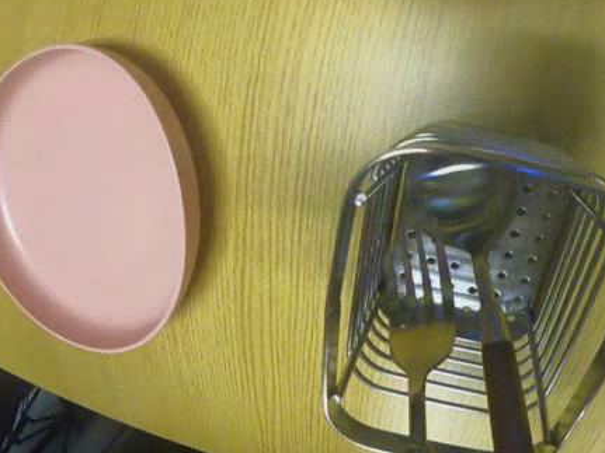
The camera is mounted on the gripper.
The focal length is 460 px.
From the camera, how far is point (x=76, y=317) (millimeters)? It's about 294 millimeters away.
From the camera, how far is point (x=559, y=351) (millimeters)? It's about 196 millimeters away.
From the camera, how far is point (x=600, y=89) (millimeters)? It's about 160 millimeters away.
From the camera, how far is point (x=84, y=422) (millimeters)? It's about 1330 millimeters away.
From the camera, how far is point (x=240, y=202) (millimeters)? It's about 235 millimeters away.
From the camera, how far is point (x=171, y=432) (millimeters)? It's about 321 millimeters away.
